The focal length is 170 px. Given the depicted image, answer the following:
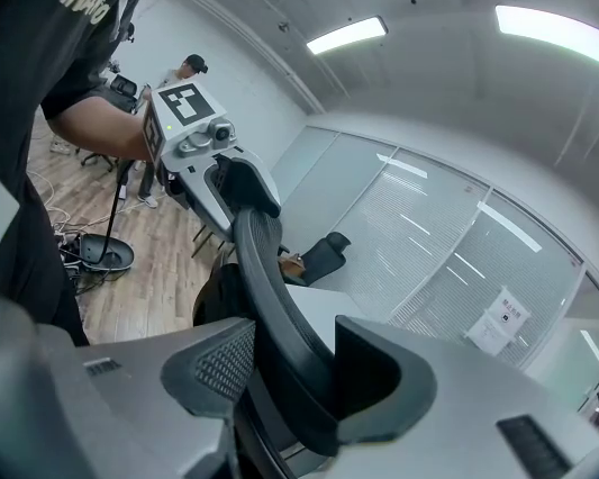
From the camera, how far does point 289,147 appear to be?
10.683 ft

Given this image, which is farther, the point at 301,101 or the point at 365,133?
the point at 301,101

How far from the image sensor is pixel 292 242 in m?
2.341

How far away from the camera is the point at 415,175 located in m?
1.506

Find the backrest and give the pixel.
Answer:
(265, 280)

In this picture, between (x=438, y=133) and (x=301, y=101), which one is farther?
(x=301, y=101)

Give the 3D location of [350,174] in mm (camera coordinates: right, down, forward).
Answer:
(650, -832, 2061)

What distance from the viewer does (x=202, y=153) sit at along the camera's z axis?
173 millimetres

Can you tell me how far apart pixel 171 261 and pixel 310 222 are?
1.672 metres

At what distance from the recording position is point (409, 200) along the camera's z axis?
4.895 feet

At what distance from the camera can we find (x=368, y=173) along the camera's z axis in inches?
74.56

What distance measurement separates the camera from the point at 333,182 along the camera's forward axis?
2.208m

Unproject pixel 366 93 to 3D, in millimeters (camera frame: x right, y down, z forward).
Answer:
(1167, -2521, 2294)

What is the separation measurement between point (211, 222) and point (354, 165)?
227.5 centimetres

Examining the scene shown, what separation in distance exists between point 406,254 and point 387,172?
0.962 meters

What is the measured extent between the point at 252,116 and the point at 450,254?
3.595m

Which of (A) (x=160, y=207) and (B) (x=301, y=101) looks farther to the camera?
(B) (x=301, y=101)

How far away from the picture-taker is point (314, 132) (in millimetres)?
2890
